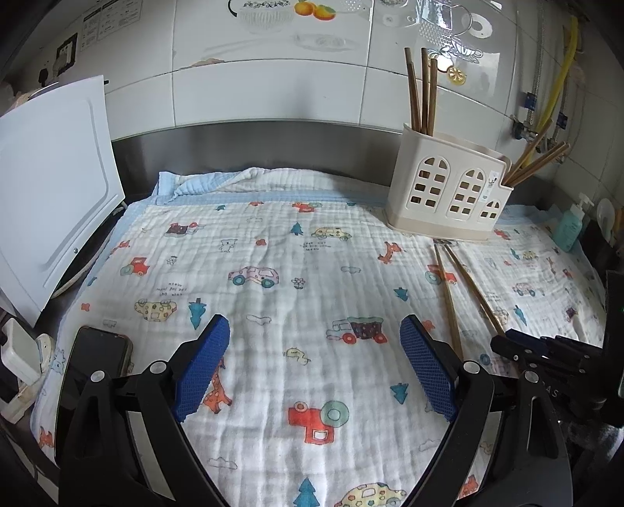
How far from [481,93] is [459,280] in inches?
15.21

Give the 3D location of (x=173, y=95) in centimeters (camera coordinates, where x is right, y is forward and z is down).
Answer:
(-24.6, 29.8, -27.2)

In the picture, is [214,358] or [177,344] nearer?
[214,358]

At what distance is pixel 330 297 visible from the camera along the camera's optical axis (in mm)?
231

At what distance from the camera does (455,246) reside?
1.016ft

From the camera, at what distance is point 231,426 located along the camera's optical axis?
130 millimetres

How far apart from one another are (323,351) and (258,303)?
76mm

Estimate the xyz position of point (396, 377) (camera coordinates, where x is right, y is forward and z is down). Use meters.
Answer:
(0.068, 0.170, 0.103)

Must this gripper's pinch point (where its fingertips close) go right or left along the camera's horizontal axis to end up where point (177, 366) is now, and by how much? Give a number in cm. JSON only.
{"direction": "left", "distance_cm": 5.1}

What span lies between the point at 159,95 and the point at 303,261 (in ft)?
1.278

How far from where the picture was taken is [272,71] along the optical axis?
0.985 ft

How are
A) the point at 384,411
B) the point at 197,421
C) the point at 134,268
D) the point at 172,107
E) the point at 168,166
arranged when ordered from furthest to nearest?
the point at 168,166
the point at 172,107
the point at 134,268
the point at 384,411
the point at 197,421

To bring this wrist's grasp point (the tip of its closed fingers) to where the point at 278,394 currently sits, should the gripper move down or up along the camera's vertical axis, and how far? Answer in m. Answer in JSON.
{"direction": "down", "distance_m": 0.071}

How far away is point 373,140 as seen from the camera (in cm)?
36.7

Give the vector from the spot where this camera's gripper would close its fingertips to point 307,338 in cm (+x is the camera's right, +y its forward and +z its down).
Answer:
(-0.6, 6.4, 3.8)

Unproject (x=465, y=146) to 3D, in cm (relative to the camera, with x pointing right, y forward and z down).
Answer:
(22.8, 28.5, -16.0)

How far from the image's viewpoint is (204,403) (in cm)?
14.0

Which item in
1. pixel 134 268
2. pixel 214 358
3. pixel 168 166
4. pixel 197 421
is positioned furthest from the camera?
pixel 168 166

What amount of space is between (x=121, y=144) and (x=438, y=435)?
61.4cm

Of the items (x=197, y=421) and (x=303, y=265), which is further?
(x=303, y=265)

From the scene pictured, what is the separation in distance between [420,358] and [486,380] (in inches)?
1.36

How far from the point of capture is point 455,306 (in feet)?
0.754

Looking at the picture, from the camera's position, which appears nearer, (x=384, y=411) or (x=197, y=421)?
(x=197, y=421)

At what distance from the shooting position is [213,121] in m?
0.344

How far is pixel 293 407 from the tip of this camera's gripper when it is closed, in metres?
0.081

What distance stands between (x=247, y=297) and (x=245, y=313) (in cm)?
1.8

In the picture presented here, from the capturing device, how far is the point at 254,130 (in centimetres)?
34.4
